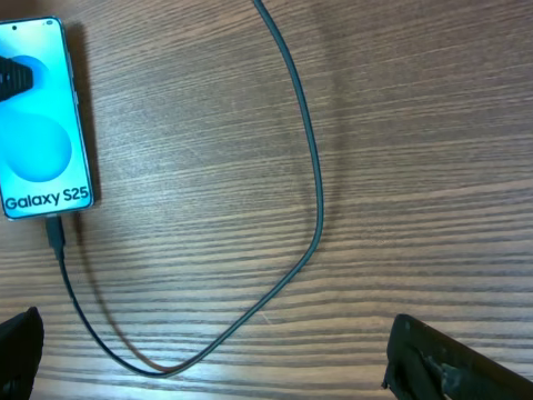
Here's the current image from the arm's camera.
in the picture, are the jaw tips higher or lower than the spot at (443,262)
The jaw tips are lower in the picture.

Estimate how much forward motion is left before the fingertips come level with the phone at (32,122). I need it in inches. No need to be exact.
Roughly 8 in ahead of the tips.

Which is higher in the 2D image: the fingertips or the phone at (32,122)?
In the 2D image, the phone at (32,122) appears higher than the fingertips.

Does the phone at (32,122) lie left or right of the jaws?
My answer: left.

